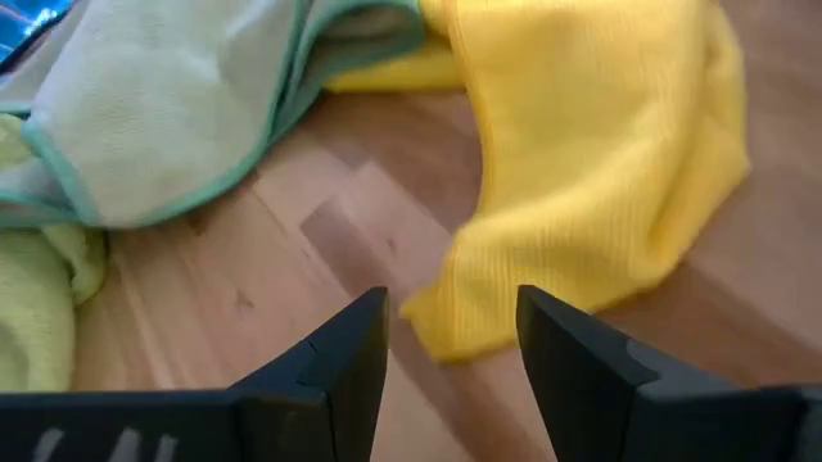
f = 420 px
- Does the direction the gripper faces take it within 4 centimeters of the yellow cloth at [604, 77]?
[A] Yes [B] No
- [B]
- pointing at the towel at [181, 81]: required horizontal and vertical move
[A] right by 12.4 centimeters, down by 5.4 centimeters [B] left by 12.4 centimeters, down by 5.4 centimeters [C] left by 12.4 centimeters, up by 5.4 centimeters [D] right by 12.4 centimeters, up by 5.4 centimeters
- [C]
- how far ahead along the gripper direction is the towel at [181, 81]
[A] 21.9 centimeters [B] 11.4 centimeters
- [B]
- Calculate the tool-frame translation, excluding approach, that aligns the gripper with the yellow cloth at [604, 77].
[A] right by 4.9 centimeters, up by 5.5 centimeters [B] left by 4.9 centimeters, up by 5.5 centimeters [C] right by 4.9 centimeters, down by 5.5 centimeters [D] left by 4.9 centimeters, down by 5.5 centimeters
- [A]
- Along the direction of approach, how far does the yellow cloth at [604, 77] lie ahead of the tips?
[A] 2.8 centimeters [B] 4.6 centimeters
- [B]
